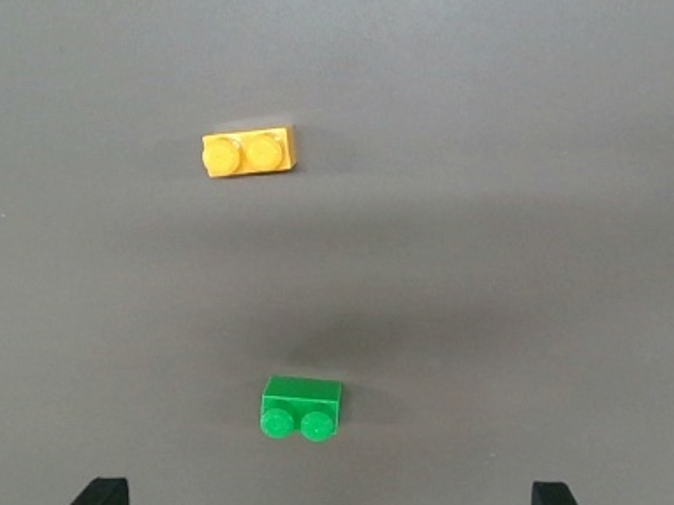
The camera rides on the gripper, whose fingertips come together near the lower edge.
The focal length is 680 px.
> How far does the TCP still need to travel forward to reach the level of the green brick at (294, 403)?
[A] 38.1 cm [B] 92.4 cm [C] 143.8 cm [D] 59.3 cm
A
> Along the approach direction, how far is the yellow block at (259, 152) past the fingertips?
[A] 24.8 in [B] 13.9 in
B
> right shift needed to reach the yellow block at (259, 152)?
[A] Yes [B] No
B
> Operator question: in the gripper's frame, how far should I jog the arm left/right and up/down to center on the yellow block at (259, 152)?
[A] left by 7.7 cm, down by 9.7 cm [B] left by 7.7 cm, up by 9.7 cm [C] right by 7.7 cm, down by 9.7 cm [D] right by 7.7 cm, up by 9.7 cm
B
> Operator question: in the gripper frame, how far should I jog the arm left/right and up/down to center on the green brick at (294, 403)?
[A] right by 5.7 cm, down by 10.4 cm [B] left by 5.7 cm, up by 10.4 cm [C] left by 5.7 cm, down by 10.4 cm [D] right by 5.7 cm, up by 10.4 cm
C
